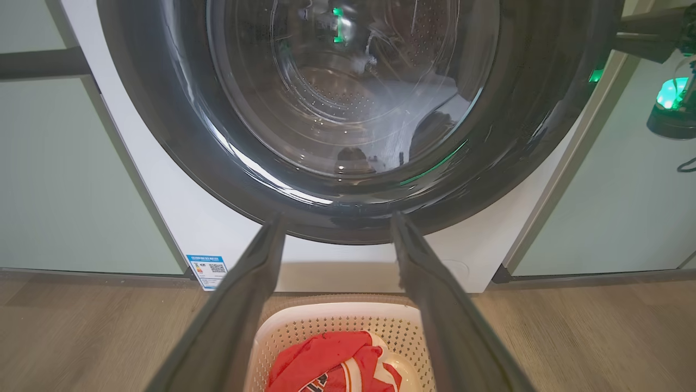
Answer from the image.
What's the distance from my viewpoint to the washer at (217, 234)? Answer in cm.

Approx. 46.2 cm

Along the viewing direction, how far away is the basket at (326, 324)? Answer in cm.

Approx. 45.0 cm

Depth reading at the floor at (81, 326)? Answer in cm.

Approx. 54.2 cm

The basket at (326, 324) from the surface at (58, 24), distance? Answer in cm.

Approx. 52.2 cm

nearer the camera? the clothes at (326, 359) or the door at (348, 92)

The door

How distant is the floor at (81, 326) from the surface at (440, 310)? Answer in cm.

Approx. 80.0 cm

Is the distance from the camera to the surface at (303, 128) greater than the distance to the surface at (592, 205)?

No

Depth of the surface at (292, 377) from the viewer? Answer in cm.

Approx. 38.8 cm

